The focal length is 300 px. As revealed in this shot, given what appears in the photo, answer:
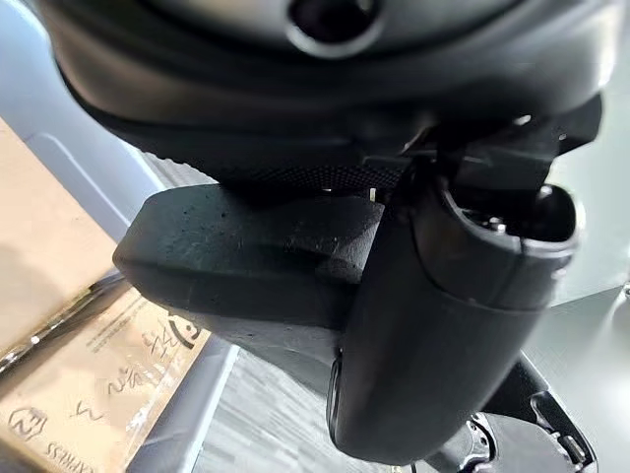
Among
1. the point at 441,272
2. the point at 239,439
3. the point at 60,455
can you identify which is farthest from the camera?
the point at 239,439

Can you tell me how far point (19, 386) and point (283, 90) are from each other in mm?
391

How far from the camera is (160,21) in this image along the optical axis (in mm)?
38

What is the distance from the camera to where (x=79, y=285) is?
0.36 metres

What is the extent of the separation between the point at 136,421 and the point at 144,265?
1.168ft

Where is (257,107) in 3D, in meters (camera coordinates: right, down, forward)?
(-0.011, -0.021, 0.045)

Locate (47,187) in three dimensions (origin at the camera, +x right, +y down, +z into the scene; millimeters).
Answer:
(-347, -76, 363)

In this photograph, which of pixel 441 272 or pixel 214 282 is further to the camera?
pixel 214 282

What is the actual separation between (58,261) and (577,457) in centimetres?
50.5

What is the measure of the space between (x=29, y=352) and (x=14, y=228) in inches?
5.27

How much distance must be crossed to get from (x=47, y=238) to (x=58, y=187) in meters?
0.07

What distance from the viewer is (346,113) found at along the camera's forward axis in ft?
0.15

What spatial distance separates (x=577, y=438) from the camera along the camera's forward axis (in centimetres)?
17.2

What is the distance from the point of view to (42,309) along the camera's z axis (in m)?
0.32

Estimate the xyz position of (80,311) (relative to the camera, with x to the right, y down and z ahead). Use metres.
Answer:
(-0.306, 0.076, 0.364)

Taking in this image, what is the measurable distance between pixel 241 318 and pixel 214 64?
0.186 feet

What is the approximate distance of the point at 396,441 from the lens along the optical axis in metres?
0.07

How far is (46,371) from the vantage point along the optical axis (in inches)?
11.35

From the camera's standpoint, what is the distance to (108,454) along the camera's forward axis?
30.0cm

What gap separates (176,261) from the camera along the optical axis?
0.08 metres

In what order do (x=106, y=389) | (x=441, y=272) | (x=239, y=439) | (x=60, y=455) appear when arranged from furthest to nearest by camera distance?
(x=239, y=439) → (x=106, y=389) → (x=60, y=455) → (x=441, y=272)

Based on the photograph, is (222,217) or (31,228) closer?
(222,217)

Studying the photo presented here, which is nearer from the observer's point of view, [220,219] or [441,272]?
[441,272]
